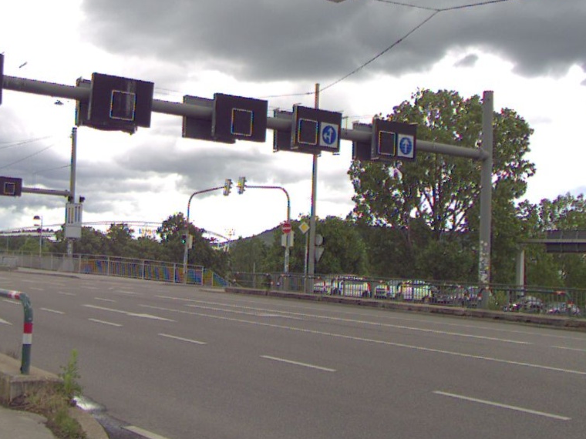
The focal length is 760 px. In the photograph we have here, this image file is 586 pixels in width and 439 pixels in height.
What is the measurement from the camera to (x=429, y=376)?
9332mm

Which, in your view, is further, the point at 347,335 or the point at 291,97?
the point at 291,97

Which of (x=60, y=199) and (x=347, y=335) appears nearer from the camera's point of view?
(x=347, y=335)

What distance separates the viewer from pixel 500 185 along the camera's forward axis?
71.2 metres

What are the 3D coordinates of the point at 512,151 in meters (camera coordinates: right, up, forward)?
(19.42, 5.94, 75.25)

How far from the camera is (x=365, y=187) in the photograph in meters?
75.2

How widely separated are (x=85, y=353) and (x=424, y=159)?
216ft

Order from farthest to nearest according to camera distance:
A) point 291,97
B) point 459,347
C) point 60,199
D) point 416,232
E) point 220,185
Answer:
point 416,232 → point 60,199 → point 220,185 → point 291,97 → point 459,347

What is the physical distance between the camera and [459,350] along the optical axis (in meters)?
12.1

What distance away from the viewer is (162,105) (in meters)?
21.4

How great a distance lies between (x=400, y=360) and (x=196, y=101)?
43.5 ft

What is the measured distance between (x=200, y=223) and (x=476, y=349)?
1868 inches

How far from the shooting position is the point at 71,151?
53203 millimetres

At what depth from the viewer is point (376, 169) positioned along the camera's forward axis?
7269 centimetres

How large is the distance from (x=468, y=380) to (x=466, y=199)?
64077 mm

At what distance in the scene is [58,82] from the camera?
19171 mm

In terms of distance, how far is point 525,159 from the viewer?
255 feet

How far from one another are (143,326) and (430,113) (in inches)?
2605

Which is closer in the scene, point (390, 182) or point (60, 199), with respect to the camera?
point (60, 199)

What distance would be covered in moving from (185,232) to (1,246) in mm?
22192

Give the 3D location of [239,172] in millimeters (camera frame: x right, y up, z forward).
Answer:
(-3375, 2771, 47404)

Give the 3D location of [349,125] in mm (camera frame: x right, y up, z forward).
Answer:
(1690, 2871, 25145)

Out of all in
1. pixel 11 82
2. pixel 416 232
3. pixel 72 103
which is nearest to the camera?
pixel 11 82
